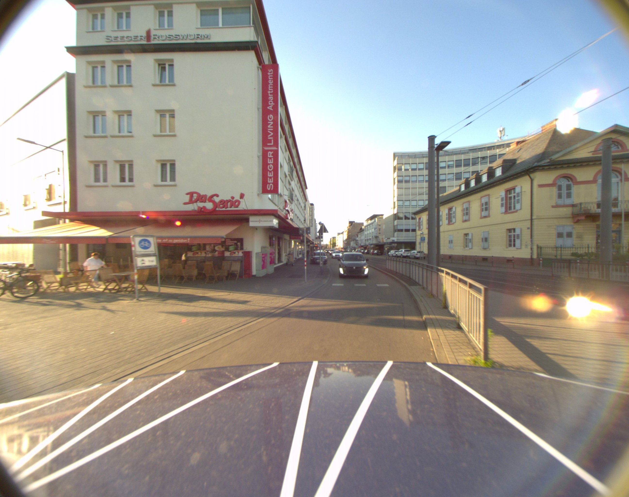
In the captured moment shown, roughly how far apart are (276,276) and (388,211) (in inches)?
2265

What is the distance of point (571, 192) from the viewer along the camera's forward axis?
62.5ft

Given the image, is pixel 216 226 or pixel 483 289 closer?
pixel 483 289

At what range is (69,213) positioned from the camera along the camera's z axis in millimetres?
12681

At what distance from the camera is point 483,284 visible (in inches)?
397

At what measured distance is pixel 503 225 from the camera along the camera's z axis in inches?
926

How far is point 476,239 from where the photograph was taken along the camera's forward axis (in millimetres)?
27700

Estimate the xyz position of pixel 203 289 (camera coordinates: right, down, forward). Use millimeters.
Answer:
(-4813, 1668, 9489)

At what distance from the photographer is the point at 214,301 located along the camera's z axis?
24.7 ft

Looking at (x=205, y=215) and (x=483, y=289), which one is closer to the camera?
(x=483, y=289)

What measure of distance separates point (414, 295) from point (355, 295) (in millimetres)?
2080

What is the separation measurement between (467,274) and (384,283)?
6.39m

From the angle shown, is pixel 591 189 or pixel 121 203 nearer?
pixel 121 203

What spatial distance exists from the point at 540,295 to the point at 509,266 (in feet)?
52.6

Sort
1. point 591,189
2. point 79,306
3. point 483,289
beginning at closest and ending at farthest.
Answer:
point 79,306 < point 483,289 < point 591,189

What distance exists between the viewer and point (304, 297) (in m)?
7.97

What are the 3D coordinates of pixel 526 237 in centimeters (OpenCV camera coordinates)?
(1992, -129, 2091)

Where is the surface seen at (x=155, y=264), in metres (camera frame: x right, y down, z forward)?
(-5.62, 0.46, 7.73)

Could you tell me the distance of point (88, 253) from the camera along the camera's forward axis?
1276 cm

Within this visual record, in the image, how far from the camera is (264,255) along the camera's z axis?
12991 millimetres

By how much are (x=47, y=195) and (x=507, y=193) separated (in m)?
38.3

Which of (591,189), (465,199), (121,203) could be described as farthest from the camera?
(465,199)

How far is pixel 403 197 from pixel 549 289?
53.2 m
